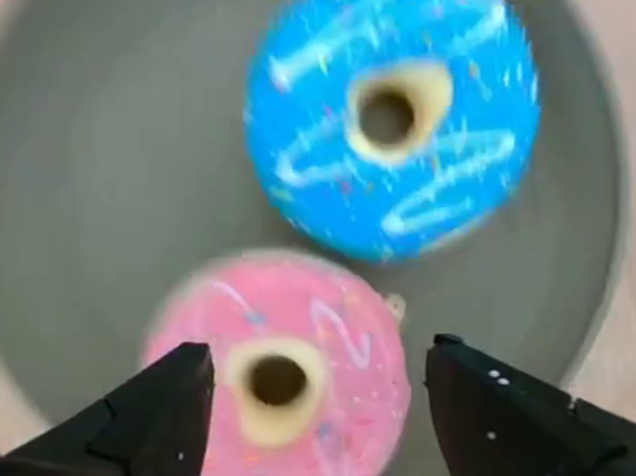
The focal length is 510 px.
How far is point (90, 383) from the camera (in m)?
0.162
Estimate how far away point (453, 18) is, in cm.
13.2
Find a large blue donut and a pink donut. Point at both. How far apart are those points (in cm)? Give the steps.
Large blue donut: pixel (364, 26), depth ≈ 13.3 cm
Pink donut: pixel (265, 296), depth ≈ 14.3 cm
Offset in the image plane ≈ 7.6 cm
Depth offset = 14.3 − 13.3 = 1.0 cm
Distance = √(offset in the image plane² + depth offset²) = √(7.6² + 1.0²) = 7.7 cm
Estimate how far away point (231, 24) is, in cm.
15.8
